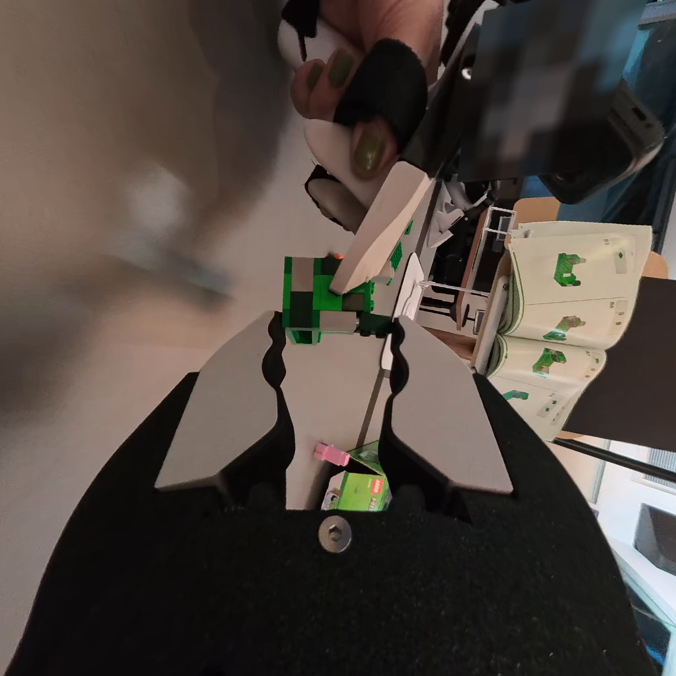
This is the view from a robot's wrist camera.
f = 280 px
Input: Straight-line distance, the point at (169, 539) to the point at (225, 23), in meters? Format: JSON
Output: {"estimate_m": 0.21}
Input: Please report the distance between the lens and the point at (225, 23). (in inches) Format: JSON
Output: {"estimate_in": 5}
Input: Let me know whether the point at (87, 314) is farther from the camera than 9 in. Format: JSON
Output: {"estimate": false}
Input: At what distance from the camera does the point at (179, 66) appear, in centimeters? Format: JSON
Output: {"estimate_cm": 12}
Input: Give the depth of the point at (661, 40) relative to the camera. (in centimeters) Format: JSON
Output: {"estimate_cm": 360}
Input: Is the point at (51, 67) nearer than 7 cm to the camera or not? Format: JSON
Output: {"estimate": false}
